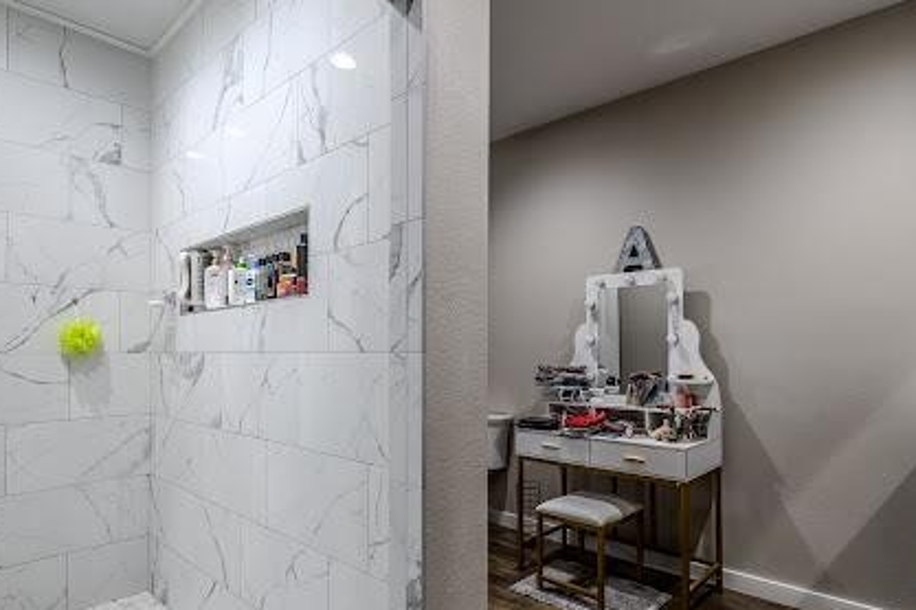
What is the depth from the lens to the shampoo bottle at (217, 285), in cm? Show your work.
Opposite edges: (217, 256), (217, 308)
True size parallel to the image plane ≈ 21.3 cm
Size in pixels = 308 − 256 = 52 px
Focal length ≈ 560 px
Distance = focal length × true size ÷ size in pixels = 560 × 21.3 ÷ 52 = 229.4 cm
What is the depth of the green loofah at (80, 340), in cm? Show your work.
Opposite edges: (57, 339), (103, 339)
True size parallel to the image plane ≈ 20.8 cm
Size in pixels = 103 − 57 = 46 px
Distance = focal length × true size ÷ size in pixels = 560 × 20.8 ÷ 46 = 253.2 cm
